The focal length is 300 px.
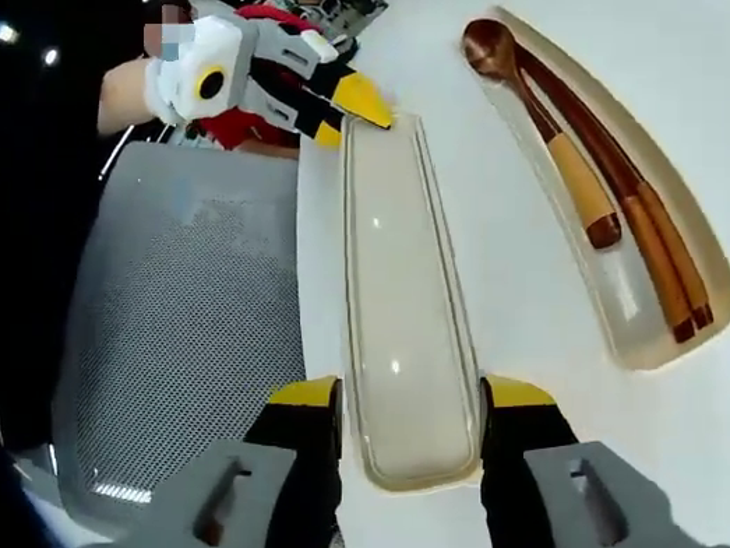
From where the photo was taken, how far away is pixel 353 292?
0.143 metres

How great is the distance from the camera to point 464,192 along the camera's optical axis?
158mm

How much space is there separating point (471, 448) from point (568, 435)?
0.175ft

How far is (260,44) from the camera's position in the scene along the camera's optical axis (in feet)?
0.518

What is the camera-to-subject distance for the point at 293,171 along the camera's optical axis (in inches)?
14.51

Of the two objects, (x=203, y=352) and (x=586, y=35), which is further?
(x=203, y=352)

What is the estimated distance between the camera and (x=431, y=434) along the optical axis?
109mm

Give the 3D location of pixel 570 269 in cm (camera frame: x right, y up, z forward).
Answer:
(8.8, 0.1, 10.5)

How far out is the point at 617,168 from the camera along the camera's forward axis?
0.276ft

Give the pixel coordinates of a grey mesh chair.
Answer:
(180, 313)

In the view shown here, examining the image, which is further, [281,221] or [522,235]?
[281,221]

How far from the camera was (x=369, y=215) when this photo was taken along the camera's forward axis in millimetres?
160

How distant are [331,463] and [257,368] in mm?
201

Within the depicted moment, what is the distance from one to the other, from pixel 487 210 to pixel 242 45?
0.648 ft

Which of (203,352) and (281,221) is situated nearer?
(203,352)

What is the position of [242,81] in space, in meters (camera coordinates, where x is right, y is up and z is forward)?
(-0.103, 0.146, 0.182)

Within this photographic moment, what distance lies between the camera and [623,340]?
0.081 meters

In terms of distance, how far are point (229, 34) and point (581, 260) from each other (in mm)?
246

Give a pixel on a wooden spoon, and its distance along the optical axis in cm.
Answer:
(557,146), 10.3 cm
